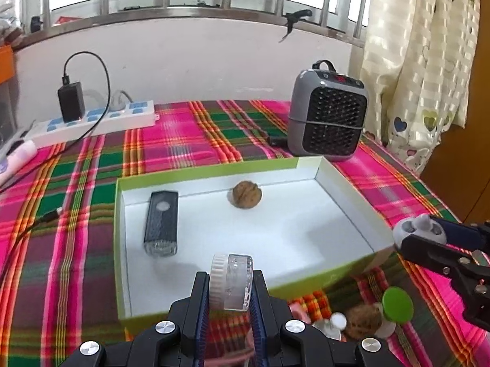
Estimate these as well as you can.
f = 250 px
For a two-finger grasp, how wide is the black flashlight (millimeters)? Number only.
28
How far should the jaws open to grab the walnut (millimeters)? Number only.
32
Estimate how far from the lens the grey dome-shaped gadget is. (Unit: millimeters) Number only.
138
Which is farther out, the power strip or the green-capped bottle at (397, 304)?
power strip
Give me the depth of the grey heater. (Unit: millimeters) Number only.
294
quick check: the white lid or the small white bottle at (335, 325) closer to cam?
white lid
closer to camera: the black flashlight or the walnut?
black flashlight
